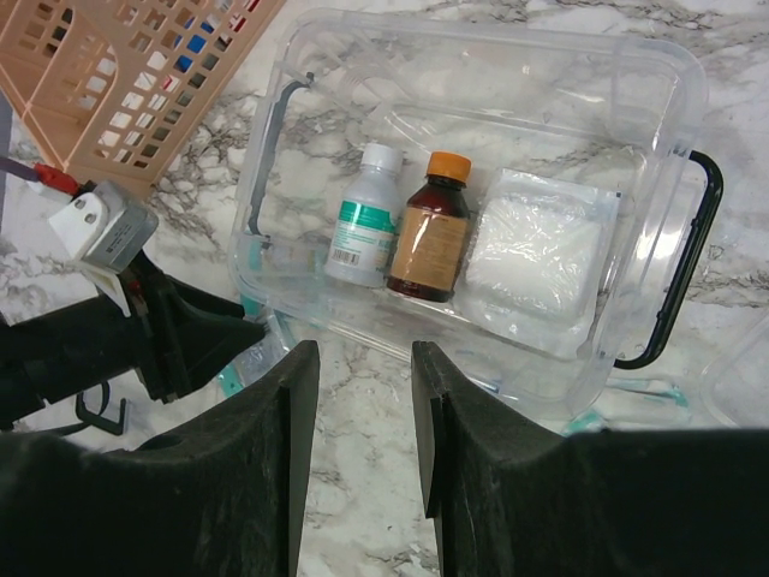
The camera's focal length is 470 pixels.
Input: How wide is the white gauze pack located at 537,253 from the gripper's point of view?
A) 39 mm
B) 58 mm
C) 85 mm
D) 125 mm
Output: C) 85 mm
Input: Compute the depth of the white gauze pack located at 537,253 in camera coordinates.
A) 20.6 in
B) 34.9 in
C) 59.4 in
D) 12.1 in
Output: D) 12.1 in
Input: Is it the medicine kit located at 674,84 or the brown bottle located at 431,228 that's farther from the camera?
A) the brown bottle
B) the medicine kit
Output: A) the brown bottle
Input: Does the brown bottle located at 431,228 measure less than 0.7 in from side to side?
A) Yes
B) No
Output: B) No
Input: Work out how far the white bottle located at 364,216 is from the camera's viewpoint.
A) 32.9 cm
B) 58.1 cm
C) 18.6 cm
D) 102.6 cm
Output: A) 32.9 cm
